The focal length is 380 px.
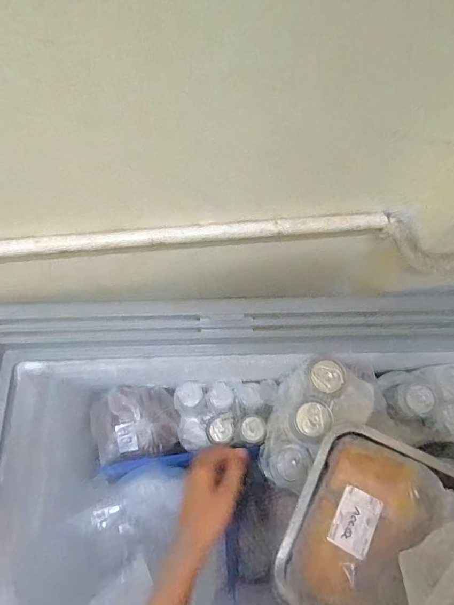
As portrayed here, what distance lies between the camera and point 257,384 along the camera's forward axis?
807 millimetres

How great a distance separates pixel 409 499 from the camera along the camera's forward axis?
1.303 ft

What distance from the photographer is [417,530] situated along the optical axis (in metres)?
0.382

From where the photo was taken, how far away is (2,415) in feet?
1.811

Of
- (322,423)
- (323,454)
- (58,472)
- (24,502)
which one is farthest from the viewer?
(58,472)

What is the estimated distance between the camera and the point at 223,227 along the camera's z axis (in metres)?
0.430

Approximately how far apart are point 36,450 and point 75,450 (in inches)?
6.20

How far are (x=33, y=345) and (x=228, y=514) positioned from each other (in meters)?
0.374

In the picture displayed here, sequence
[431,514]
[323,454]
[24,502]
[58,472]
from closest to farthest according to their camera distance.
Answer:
[431,514], [323,454], [24,502], [58,472]

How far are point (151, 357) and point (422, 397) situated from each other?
46.8 cm

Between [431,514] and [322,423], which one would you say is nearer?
[431,514]

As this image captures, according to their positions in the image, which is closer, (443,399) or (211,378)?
(443,399)

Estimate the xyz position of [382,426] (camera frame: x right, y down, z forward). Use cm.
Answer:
(28.2, 22.4, 68.8)

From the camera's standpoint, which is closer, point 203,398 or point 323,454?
point 323,454

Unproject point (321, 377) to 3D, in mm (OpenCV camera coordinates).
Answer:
(138, 109, 551)

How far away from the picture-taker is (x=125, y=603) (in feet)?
1.761

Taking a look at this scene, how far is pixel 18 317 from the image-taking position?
0.560 meters

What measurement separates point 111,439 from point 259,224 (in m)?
0.601

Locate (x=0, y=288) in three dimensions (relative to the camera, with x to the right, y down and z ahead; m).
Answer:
(-0.323, -0.020, 0.542)

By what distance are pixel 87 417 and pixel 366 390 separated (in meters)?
0.610

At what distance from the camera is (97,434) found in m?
0.885

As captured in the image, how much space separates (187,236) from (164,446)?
58.5 cm

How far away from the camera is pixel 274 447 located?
0.620 m
